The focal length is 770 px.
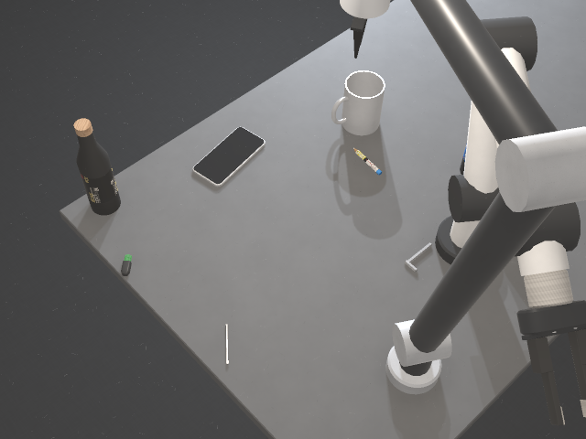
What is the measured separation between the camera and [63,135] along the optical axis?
9.571 feet

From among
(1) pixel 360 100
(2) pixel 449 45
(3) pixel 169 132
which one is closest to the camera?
(2) pixel 449 45

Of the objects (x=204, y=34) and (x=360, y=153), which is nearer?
(x=360, y=153)

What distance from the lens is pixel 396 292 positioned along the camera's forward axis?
1.445 meters

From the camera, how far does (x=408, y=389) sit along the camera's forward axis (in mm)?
1306

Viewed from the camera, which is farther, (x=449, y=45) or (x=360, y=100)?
(x=360, y=100)

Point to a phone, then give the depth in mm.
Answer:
(229, 156), 1629 mm

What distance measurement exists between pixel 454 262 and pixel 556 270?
18.7 cm

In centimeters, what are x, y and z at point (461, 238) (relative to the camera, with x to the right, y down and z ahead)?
(31.5, 3.5, 144.4)

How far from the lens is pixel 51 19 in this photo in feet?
10.888

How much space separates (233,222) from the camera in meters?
1.537

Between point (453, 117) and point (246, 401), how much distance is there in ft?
2.633

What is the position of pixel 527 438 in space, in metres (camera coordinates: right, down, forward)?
(0.681, 0.636, 2.235)

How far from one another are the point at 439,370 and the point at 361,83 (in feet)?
2.178

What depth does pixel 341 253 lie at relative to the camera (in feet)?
4.906

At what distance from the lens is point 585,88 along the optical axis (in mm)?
1780

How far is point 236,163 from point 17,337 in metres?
1.188

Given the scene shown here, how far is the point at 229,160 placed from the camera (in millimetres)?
1623
